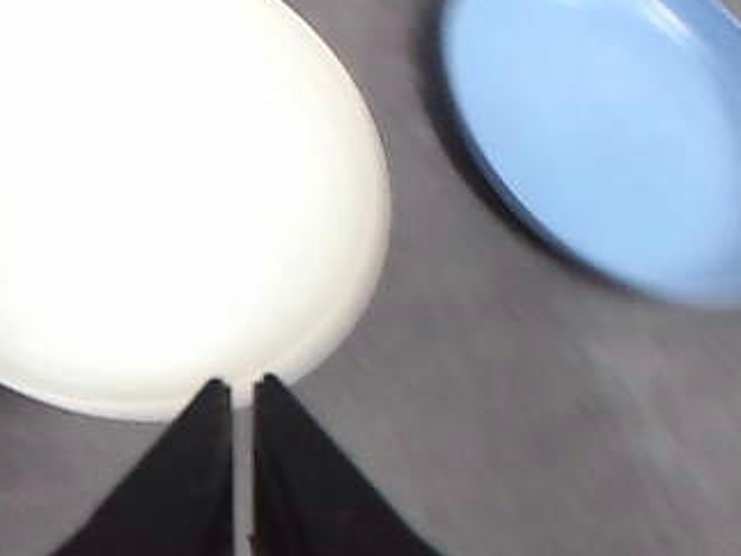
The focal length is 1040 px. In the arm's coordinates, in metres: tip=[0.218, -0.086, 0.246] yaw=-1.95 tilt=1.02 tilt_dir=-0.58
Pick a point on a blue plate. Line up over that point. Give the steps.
Blue plate: pixel (634, 111)
Spot straight below the gripper: below the image
Gap right in the image ~ 0.269 m
Gap up in the image ~ 0.271 m
Image right, in the arm's axes = (cos(yaw), sin(yaw)) = (cos(-1.95), sin(-1.95)) = (-0.370, -0.929)
Image up, in the arm's axes = (-sin(yaw), cos(yaw)) = (0.929, -0.370)
Move = gap right * image right + gap up * image up = 0.269 * (-0.370, -0.929) + 0.271 * (0.929, -0.370) = (0.152, -0.350) m
Goal = tip + move = (0.218, -0.086) + (0.152, -0.350) = (0.370, -0.436) m
Distance to move = sqrt(0.152**2 + (-0.350)**2) = 0.382 m
Already lined up (within 0.02 m)? 0.382 >= 0.02, so no
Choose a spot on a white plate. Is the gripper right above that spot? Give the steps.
White plate: pixel (108, 164)
Spot straight below the gripper: below the image
Gap right in the image ~ 0.013 m
Gap up in the image ~ 0.185 m
Image right, in the arm's axes = (cos(yaw), sin(yaw)) = (cos(-1.95), sin(-1.95)) = (-0.370, -0.929)
Image up, in the arm's axes = (-sin(yaw), cos(yaw)) = (0.929, -0.370)
Move = gap right * image right + gap up * image up = 0.013 * (-0.370, -0.929) + 0.185 * (0.929, -0.370) = (0.167, -0.081) m
Goal = tip + move = (0.218, -0.086) + (0.167, -0.081) = (0.385, -0.167) m
Distance to move = sqrt(0.167**2 + (-0.081)**2) = 0.186 m
Lined up (within 0.02 m)? 0.186 >= 0.02, so no
